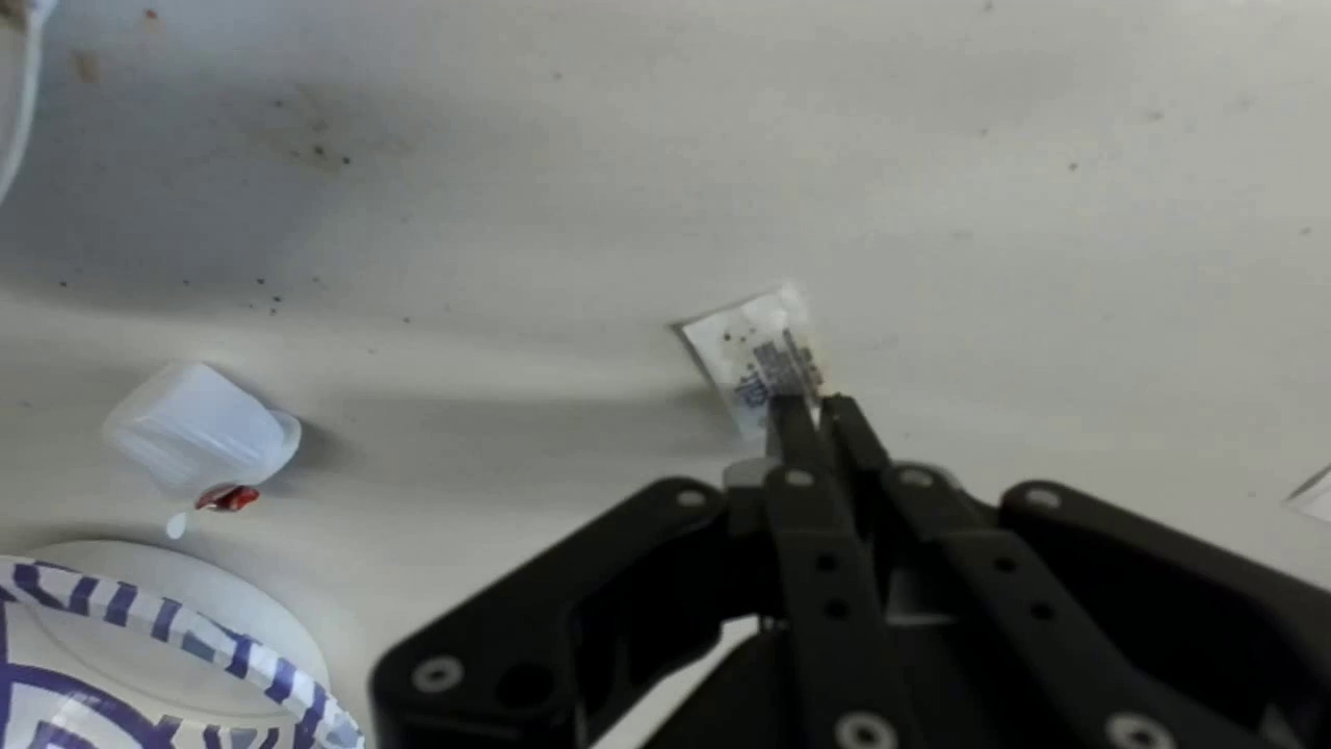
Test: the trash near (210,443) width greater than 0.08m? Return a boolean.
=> False
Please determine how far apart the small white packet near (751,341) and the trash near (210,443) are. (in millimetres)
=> 129mm.
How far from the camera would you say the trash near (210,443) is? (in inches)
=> 7in.
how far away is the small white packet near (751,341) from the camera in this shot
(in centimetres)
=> 17cm.
